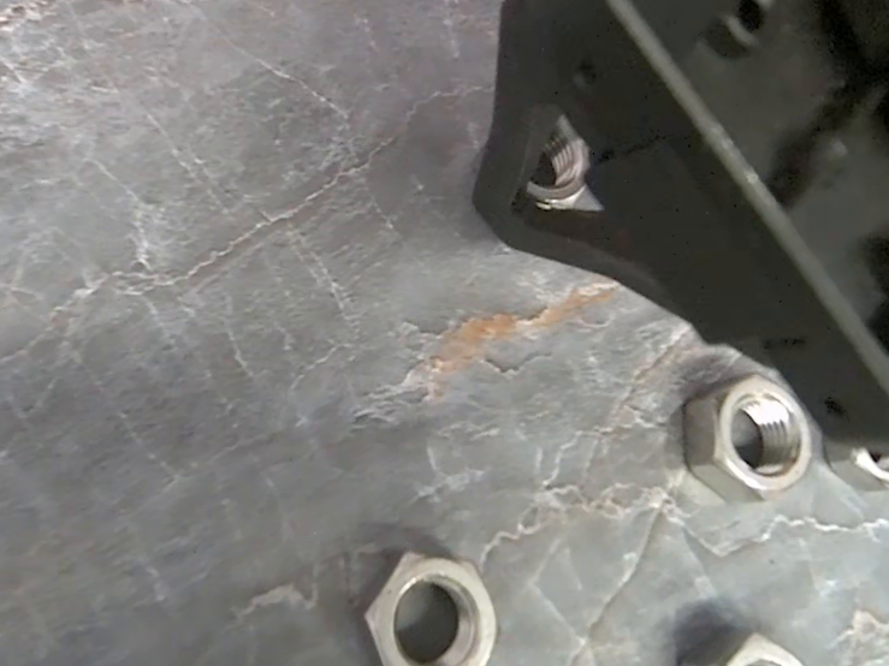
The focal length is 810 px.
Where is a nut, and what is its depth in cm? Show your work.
Pixel: (432, 635)
Opposite edges: (367, 625), (496, 625)
Span in the image = 496 - 367 = 129 px
Real span: about 2.5 cm
Distance = focal length * real span / span in the image = 810 * 2.5 / 129 = 15.7 cm
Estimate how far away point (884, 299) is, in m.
0.100
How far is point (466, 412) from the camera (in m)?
0.177
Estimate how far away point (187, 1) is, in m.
0.185
